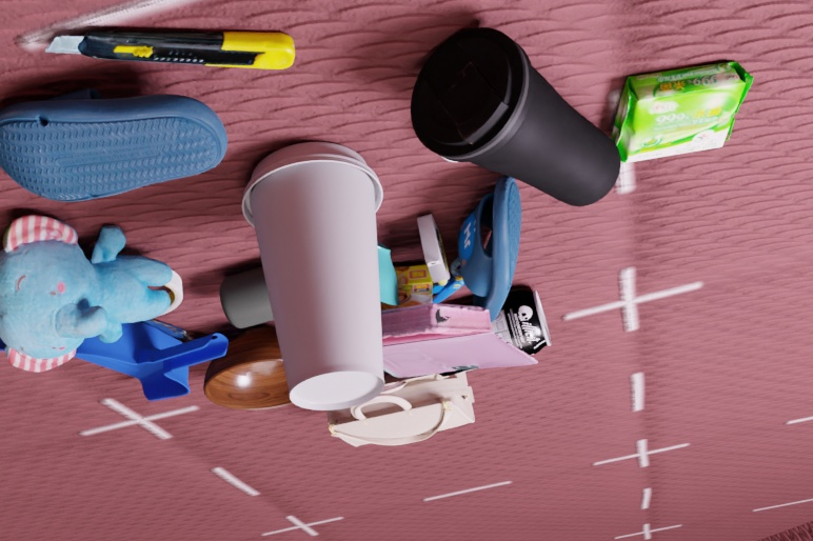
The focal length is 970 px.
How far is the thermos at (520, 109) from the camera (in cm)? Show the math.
Edge pixels: (414, 85), (621, 163)
True span across the view ≈ 18.9 cm
Span in the image = √((621 - 414)² + (163 - 85)²) = 221 px
Depth = focal length · true span / span in the image = 970 · 18.9 / 221 = 83.0 cm
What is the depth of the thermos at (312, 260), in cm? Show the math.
Edge pixels: (312, 142), (313, 410)
True span across the view ≈ 24.1 cm
Span in the image = √((313 - 312)² + (410 - 142)²) = 268 px
Depth = focal length · true span / span in the image = 970 · 24.1 / 268 = 87.2 cm
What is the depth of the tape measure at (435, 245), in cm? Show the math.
Edge pixels: (422, 214), (442, 285)
True span across the view ≈ 7.6 cm
Span in the image = √((442 - 422)² + (285 - 214)²) = 74 px
Depth = focal length · true span / span in the image = 970 · 7.6 / 74 = 99.6 cm
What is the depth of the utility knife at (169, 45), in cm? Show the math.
Edge pixels: (48, 43), (295, 51)
True span across the view ≈ 18.7 cm
Span in the image = √((295 - 48)² + (51 - 43)²) = 247 px
Depth = focal length · true span / span in the image = 970 · 18.7 / 247 = 73.4 cm
